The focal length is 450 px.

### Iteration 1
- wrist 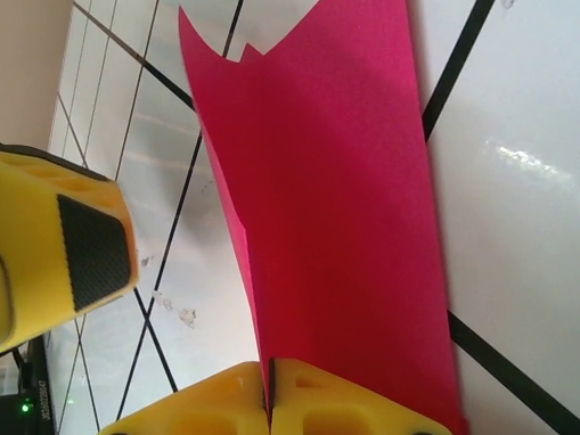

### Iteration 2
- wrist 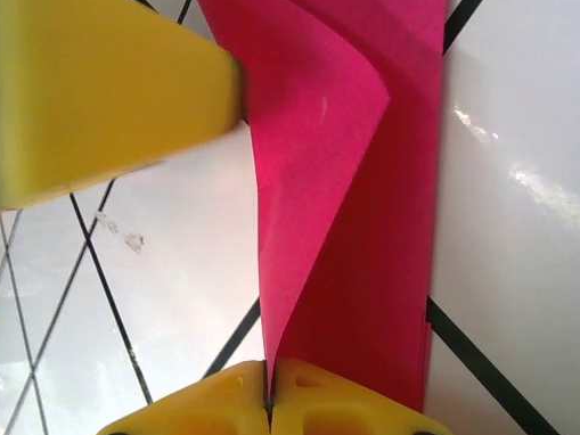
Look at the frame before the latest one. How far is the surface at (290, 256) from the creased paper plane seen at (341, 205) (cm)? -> approx. 2.0 cm
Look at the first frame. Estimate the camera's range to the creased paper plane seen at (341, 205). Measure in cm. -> approx. 10.4 cm
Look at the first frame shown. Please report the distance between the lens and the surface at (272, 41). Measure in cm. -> approx. 14.1 cm
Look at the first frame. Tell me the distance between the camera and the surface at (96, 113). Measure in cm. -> approx. 33.4 cm
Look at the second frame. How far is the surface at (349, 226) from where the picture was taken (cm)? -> approx. 9.5 cm
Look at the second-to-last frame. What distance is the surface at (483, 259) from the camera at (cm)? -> approx. 8.0 cm
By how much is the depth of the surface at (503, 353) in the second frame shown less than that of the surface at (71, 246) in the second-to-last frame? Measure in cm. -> 2.8 cm
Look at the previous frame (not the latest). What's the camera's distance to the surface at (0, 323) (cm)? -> approx. 6.9 cm
